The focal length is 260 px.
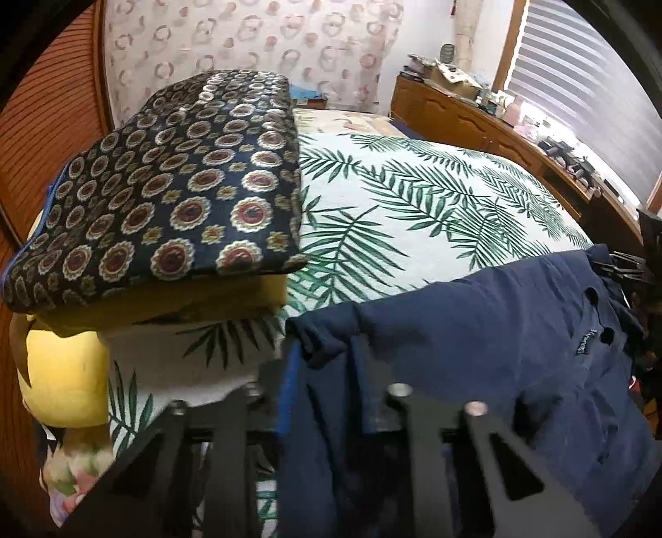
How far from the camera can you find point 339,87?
1.657m

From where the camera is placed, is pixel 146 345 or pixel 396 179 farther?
pixel 396 179

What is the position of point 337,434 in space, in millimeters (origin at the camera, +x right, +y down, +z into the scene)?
(4, 71, 98)

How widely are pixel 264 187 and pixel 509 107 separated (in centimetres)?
192.6

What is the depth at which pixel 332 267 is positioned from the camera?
166 mm

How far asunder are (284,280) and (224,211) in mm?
45

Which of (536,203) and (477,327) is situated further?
(536,203)

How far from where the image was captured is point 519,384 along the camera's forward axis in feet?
0.356

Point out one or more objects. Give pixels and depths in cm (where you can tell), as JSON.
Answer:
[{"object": "yellow cushion", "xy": [62, 372]}, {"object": "navy polo shirt", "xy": [475, 331], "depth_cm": 12.7}, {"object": "medallion-print cushion", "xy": [165, 186], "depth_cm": 8.6}]

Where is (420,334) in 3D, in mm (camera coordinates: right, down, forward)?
(49, 32, 127)

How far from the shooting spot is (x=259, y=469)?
8.8cm

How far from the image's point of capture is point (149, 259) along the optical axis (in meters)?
0.070

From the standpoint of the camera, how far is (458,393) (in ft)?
0.359

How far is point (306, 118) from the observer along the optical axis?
109.6cm

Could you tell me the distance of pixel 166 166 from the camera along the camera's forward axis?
0.095m

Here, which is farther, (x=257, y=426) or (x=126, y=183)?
(x=126, y=183)

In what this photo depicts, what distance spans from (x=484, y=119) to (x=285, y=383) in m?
1.760

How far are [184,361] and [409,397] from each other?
0.360 ft
